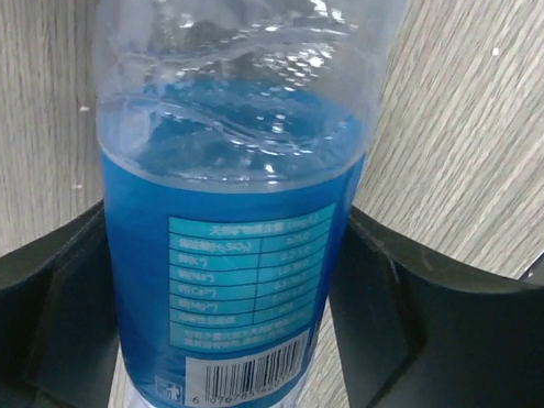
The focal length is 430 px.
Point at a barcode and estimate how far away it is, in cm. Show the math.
Location: (215, 383)
Endpoints: (185, 387), (301, 361)
Apparent size = sqrt((301 - 185)^2 + (387 - 361)^2) = 119 px
Real size: about 2.8 cm
Depth = focal length * real size / apparent size = 430 * 2.8 / 119 = 10.1 cm
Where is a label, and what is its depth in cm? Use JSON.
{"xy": [244, 278], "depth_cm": 8.2}
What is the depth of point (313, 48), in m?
0.114
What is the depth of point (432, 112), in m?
0.131
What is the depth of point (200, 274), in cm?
8.1
